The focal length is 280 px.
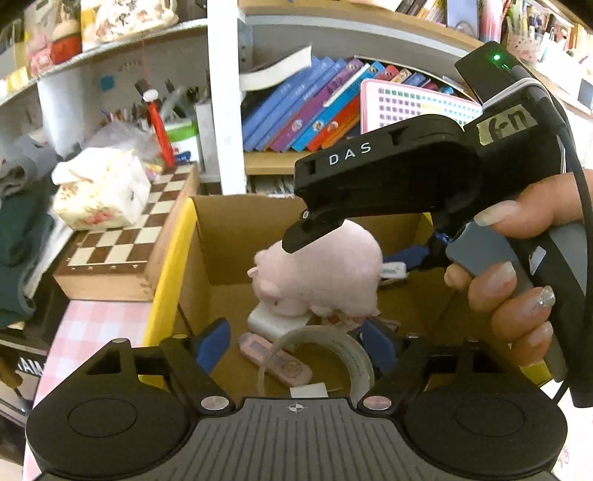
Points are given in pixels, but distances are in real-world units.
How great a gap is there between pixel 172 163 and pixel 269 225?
0.29m

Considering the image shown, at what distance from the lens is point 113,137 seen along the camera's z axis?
381 mm

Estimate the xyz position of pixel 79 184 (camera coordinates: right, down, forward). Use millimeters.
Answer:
(-282, -93, 269)

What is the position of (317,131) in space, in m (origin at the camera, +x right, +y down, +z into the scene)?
(0.038, -0.233, 0.484)

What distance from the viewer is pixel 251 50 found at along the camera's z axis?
1.682 feet

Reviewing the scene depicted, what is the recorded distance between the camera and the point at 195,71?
1.755 ft

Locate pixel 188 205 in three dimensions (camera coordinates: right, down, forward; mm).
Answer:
(-94, -44, 225)

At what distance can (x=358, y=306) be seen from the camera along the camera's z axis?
0.22 m

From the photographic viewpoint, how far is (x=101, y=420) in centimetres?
4.4

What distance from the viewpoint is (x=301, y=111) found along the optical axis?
459 millimetres

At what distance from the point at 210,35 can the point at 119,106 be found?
45.2 centimetres

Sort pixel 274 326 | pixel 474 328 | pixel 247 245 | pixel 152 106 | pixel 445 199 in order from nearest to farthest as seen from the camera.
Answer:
pixel 445 199
pixel 474 328
pixel 274 326
pixel 247 245
pixel 152 106

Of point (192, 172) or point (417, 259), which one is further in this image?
point (192, 172)

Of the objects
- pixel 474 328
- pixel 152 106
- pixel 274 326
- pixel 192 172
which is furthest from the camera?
pixel 192 172

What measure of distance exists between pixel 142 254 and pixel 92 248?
8.5 cm

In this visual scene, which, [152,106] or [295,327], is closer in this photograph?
[295,327]

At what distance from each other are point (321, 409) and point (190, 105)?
0.61 meters

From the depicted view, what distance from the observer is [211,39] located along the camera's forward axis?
0.939 ft

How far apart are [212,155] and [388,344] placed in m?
0.48

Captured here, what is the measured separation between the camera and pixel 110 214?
27.8 centimetres

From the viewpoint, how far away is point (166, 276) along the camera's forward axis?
0.536 ft

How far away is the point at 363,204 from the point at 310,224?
0.04 m

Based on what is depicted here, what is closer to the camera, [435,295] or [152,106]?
[435,295]
